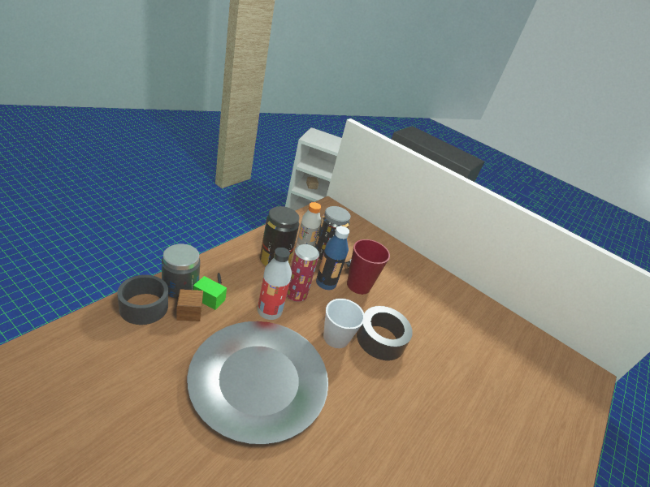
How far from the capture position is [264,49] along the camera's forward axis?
2.50 metres

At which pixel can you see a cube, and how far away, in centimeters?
(189, 305), 81.6 centimeters

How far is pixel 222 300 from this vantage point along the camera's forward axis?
2.928ft

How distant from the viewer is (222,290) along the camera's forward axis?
875mm

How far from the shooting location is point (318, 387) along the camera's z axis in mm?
775

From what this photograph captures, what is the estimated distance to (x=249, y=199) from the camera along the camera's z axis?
2.85 meters

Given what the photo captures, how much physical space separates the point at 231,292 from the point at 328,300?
0.22 m

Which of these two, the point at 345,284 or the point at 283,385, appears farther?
the point at 345,284

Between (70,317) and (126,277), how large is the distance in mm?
1367

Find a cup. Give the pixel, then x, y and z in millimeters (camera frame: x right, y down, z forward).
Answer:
(365, 269), at (93, 59, 961)

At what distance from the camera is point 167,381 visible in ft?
2.40

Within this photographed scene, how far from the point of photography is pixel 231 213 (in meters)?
2.67

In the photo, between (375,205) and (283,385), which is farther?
(375,205)

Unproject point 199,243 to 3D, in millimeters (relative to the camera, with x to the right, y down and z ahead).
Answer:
(-717, 2, 2374)

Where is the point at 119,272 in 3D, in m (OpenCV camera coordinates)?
(-1.026, 0.144, 2.072)

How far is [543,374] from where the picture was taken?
3.118 ft

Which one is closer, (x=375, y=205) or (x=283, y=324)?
(x=283, y=324)

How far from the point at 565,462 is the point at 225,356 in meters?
0.67

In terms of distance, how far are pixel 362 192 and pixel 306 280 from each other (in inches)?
18.43
